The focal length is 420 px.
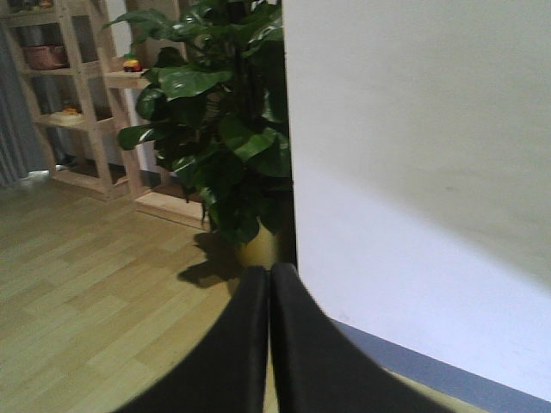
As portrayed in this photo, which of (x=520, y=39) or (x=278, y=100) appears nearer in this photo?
(x=520, y=39)

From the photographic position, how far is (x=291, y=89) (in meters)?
1.149

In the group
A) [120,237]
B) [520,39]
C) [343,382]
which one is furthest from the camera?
[120,237]

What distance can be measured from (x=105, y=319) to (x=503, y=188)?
1406 mm

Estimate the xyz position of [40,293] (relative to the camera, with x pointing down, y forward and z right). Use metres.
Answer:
(0.446, 1.811, -0.953)

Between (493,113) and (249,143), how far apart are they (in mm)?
675

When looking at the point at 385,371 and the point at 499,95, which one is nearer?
the point at 385,371

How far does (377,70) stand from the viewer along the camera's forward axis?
99.1 centimetres

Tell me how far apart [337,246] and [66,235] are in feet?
5.405

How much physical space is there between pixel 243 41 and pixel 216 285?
3.177 ft

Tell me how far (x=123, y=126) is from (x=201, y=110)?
3.955 feet

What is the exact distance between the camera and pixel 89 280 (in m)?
1.871

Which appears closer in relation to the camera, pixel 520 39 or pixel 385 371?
pixel 385 371

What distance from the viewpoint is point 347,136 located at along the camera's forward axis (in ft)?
3.603

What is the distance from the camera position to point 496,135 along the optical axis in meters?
0.896

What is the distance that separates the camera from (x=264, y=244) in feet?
5.741

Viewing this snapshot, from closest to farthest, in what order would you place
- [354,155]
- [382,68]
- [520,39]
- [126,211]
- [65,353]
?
1. [520,39]
2. [382,68]
3. [354,155]
4. [65,353]
5. [126,211]

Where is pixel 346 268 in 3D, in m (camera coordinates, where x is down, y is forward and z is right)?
(0.238, 1.268, 0.235)

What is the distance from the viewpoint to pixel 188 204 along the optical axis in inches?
93.60

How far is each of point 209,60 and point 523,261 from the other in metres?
1.186

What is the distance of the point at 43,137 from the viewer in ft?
9.679

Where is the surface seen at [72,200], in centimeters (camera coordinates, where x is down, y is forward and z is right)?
(7.7, 275.0, -124.6)

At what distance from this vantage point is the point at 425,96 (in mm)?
949
